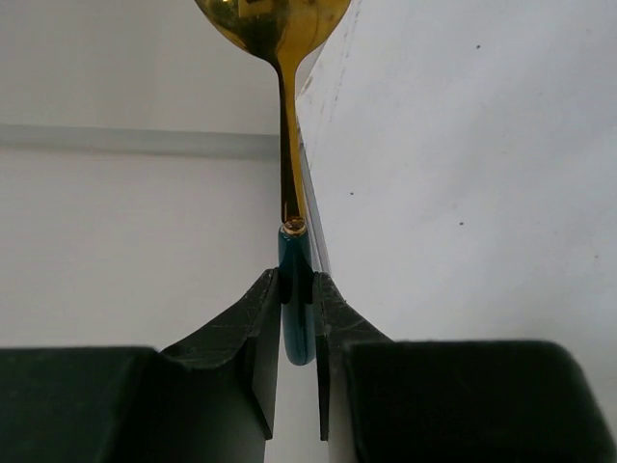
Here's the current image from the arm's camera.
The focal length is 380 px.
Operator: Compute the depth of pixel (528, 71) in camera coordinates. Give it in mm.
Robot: Close to 252 mm.
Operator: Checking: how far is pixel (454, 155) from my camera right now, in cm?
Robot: Approximately 31.6 cm.
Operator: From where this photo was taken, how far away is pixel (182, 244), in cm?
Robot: Maybe 60.7 cm.
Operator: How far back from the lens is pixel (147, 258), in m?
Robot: Estimated at 0.577 m.
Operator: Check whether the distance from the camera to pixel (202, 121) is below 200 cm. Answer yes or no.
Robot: Yes.
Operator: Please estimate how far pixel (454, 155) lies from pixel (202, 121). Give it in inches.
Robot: Around 17.5 in, point to point.
